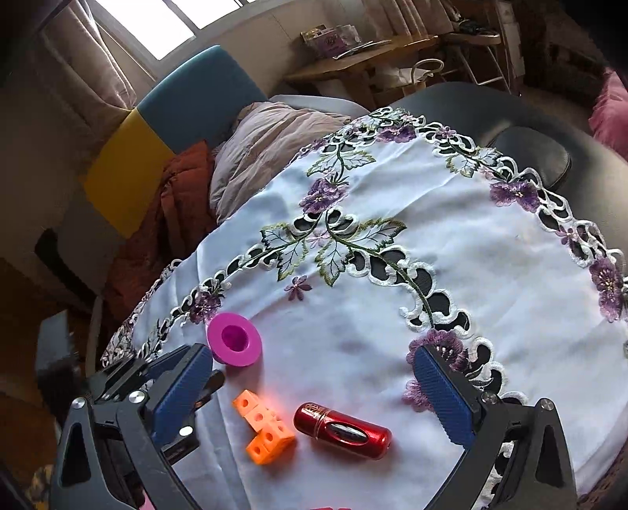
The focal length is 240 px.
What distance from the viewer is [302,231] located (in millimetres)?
273

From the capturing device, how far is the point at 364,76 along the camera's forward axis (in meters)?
0.542

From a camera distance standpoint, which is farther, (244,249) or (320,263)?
(244,249)

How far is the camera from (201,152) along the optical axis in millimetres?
555

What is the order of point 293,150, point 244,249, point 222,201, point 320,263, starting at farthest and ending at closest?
point 222,201 → point 293,150 → point 244,249 → point 320,263

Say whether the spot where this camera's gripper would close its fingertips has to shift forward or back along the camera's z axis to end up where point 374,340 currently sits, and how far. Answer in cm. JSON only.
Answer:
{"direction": "forward", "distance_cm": 4.8}

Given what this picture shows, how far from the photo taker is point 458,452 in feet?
0.341

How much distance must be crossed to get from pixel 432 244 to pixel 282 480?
23.9 centimetres

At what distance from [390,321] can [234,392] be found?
0.537ft

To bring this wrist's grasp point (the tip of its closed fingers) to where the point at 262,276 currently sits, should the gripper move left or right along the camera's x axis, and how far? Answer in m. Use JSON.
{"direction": "left", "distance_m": 0.056}

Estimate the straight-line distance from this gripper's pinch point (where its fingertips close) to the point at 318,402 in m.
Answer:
0.078

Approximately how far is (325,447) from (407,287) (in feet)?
0.468

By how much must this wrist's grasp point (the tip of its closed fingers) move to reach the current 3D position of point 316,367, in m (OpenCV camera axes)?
(0.002, 0.040, 0.061)

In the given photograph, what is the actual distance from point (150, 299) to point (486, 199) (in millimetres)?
530

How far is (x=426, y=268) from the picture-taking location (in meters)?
0.183

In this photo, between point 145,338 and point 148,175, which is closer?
point 145,338

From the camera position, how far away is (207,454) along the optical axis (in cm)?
18.5

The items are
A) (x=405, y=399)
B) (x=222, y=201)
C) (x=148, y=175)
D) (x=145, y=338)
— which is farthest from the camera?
(x=148, y=175)

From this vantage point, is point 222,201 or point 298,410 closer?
point 298,410

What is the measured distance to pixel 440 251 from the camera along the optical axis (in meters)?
0.183

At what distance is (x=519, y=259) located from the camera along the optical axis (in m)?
0.142

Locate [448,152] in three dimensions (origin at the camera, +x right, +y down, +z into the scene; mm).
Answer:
(162, -146, 227)

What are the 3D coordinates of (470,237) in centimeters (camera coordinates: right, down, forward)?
(13.5, -3.2, 17.4)

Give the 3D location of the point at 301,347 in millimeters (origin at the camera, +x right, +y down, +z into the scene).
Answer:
(-10, 64, 205)

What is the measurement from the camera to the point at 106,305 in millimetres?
616

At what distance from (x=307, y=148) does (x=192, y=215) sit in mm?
318
